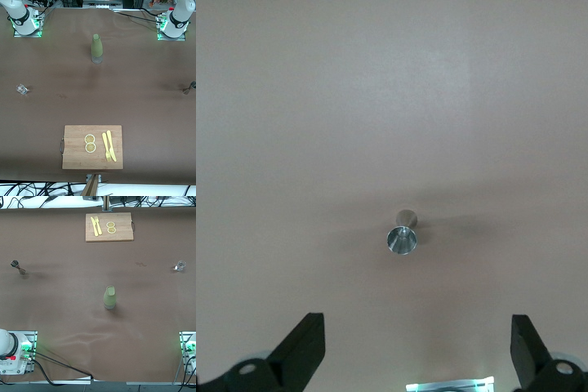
the metal jigger at (402,238) L/R: left
fingertips to the metal jigger at (402,238) along approach axis: 34 cm
